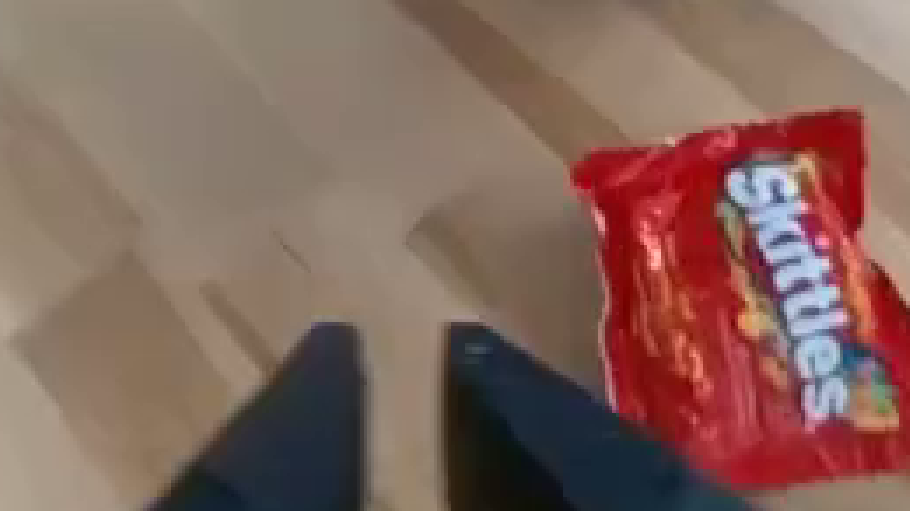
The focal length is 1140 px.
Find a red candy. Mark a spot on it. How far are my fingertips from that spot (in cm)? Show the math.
Where the fingertips would meet: pixel (416, 370), depth ≈ 10.9 cm
Red candy: pixel (768, 355), depth ≈ 24.2 cm
Forward = object depth - fingertip depth = 24.2 - 10.9 = 13.3 cm
Right of the fingertips ≈ 8.8 cm
Down from the fingertips ≈ 2.0 cm
Straight-line distance = sqrt(forward^2 + right^2 + down^2) = sqrt(13.3^2 + 8.8^2 + 2.0^2) = 16.1 cm
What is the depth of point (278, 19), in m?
0.312
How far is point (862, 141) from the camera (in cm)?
26.1
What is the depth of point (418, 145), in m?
0.289
